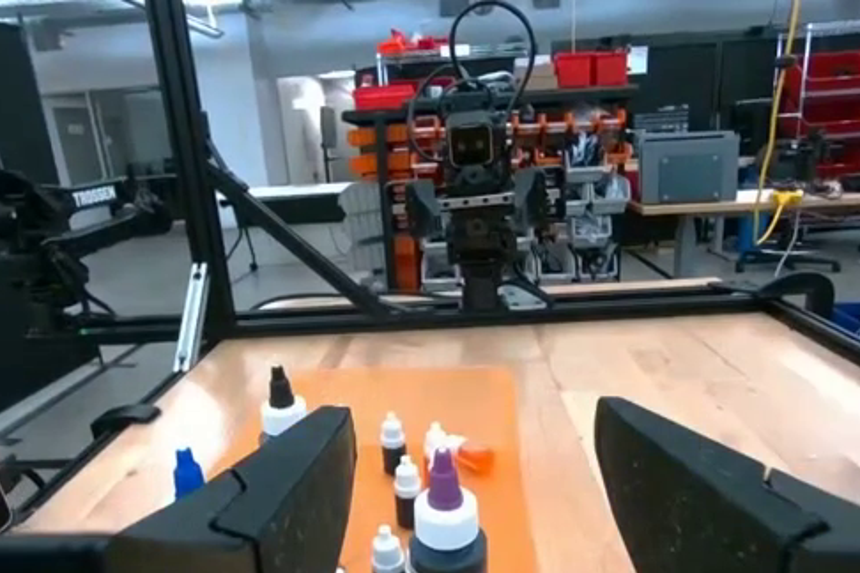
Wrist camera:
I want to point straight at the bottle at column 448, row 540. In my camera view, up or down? down
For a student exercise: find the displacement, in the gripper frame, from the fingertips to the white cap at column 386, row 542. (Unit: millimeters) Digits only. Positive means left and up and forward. [+30, -160, +146]
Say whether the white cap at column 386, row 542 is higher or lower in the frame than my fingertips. lower
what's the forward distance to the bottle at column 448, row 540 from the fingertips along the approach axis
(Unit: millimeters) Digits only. 93
